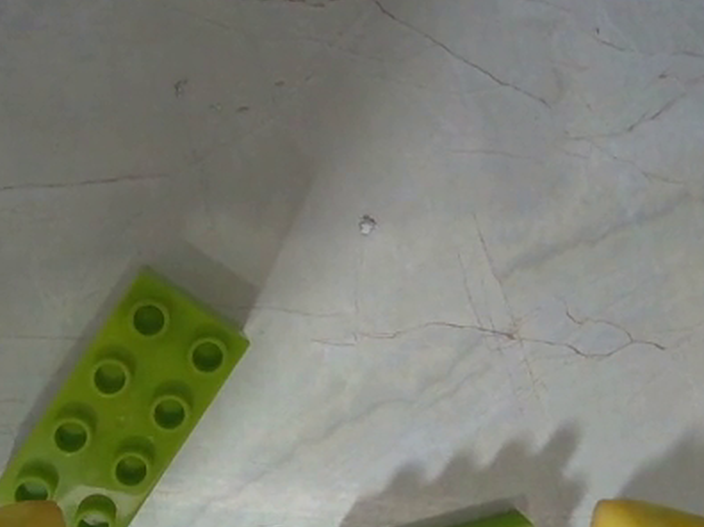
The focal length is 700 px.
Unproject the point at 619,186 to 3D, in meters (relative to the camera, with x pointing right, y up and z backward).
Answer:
(0.079, 0.023, -0.210)

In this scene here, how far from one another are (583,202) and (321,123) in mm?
81

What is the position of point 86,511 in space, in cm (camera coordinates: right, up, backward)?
(-6.1, -5.7, -15.7)

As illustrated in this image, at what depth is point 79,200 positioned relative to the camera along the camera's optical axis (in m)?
0.173

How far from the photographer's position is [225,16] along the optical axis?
178mm

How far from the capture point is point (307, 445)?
0.194 meters

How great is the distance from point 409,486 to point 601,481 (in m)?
0.063

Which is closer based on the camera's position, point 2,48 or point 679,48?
point 2,48

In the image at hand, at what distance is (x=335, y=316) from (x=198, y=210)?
0.153 ft

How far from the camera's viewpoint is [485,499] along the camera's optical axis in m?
0.208

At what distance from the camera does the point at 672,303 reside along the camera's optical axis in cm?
21.8

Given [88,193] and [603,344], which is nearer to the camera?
[88,193]

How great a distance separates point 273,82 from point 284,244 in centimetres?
4.2

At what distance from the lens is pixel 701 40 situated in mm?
212

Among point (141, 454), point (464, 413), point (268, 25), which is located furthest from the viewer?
point (464, 413)

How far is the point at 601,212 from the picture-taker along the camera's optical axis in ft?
0.687

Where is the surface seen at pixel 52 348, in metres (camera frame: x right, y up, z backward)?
(-0.076, -0.022, -0.175)

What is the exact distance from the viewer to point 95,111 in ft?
0.565

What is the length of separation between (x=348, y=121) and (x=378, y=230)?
0.030 m

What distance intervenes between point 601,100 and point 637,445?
0.106 m

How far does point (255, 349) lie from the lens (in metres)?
0.188

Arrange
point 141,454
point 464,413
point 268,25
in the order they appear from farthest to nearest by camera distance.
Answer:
1. point 464,413
2. point 268,25
3. point 141,454

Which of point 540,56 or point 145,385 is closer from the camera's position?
point 145,385
